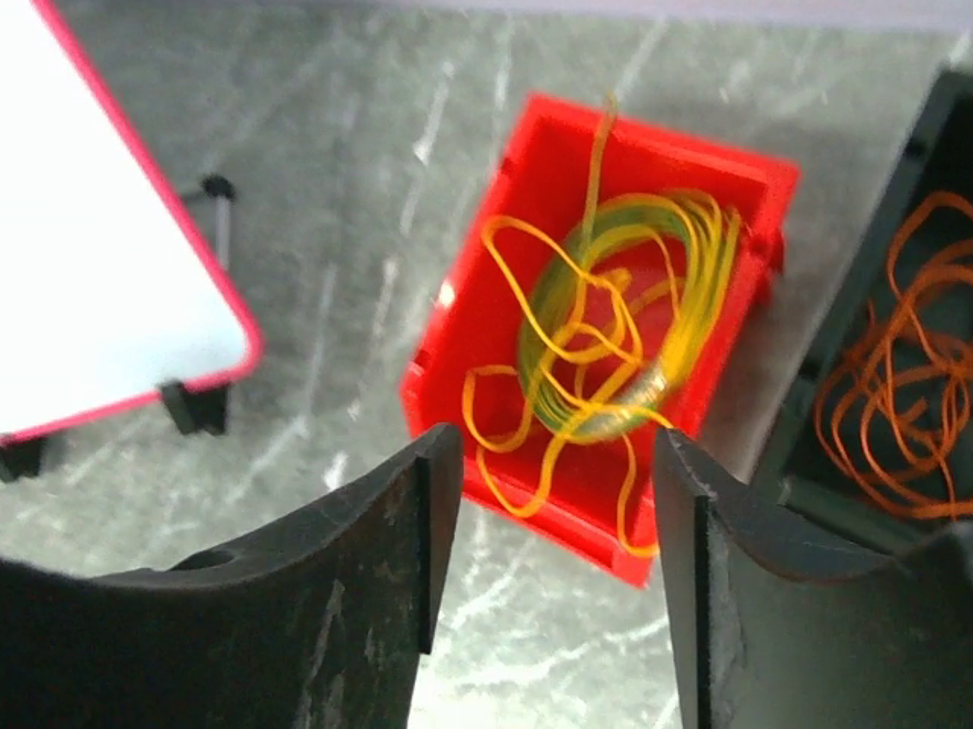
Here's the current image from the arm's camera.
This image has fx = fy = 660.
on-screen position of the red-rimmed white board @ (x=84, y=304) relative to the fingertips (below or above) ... above
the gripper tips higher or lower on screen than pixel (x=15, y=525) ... higher
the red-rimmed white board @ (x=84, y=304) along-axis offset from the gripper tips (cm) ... 15.7
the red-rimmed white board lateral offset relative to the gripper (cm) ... 25.2 left
